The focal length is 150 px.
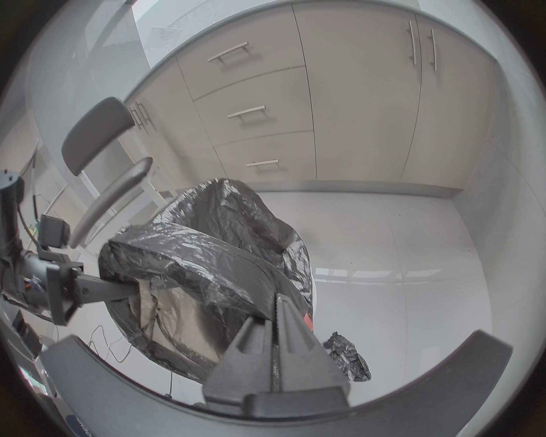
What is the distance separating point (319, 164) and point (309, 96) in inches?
10.34

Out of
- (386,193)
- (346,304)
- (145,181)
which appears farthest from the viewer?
(386,193)

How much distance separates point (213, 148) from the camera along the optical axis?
628 mm

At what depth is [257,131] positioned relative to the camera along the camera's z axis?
1.726ft

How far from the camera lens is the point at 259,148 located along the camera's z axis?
584 mm

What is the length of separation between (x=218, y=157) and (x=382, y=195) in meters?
0.836

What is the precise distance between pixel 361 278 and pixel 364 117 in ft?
1.764

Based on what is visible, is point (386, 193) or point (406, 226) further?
point (386, 193)

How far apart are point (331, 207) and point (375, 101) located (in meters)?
0.461

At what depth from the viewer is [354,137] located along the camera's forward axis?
0.446 m

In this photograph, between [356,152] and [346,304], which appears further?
[356,152]

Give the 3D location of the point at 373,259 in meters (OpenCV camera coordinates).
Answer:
(0.360, 0.145, 0.454)

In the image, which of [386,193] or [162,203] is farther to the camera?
[386,193]

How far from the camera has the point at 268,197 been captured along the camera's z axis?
2.655 feet

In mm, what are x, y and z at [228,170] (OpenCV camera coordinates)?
(-227, -246, 716)

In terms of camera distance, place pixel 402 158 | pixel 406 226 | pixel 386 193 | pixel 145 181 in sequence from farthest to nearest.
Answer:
pixel 386 193 → pixel 406 226 → pixel 402 158 → pixel 145 181

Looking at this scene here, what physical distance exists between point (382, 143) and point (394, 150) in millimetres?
59

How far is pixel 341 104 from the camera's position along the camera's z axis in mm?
377

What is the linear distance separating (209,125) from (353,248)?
76.9cm

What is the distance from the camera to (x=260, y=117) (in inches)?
18.85

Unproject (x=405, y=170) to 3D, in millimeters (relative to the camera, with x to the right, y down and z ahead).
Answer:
(548, -197, 461)

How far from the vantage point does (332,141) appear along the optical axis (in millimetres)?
485

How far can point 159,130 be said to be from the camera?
1.904 ft
